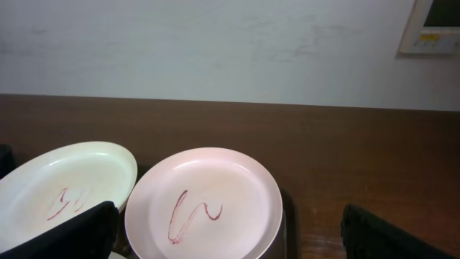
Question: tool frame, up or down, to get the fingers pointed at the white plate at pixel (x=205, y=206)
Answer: Down.

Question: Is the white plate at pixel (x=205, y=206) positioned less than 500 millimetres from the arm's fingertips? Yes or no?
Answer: Yes.

